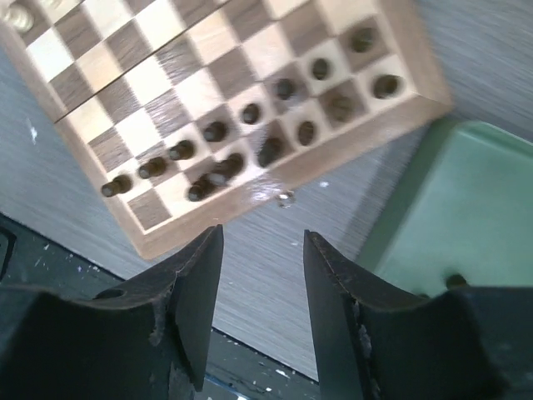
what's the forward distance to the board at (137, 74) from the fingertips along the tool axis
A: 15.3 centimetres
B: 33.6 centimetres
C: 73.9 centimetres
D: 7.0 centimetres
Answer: A
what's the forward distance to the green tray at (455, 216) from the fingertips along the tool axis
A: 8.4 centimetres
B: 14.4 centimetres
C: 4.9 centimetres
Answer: A
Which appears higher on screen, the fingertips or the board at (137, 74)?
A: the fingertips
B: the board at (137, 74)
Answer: B
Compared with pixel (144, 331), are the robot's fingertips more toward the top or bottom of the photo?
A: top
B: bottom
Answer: A
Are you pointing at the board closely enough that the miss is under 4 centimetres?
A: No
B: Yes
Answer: A
